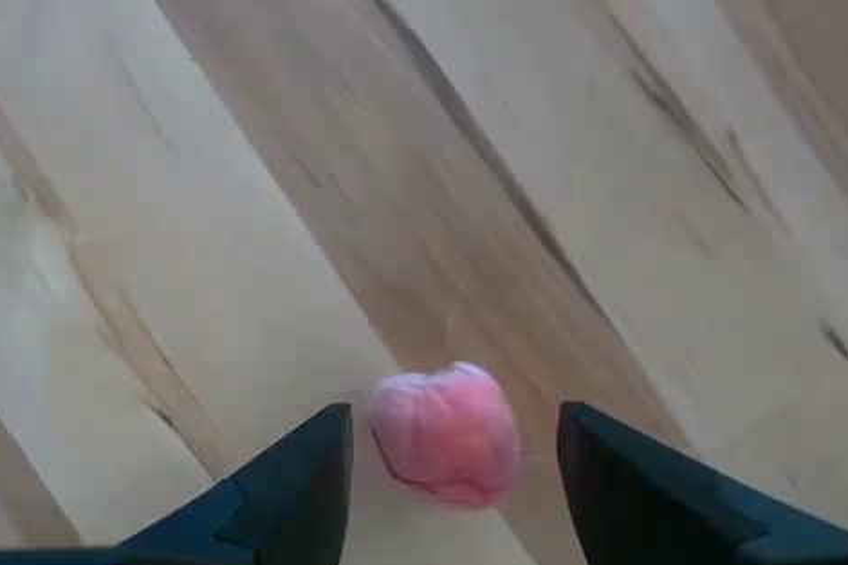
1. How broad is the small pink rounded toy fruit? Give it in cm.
Probably around 3.0 cm.
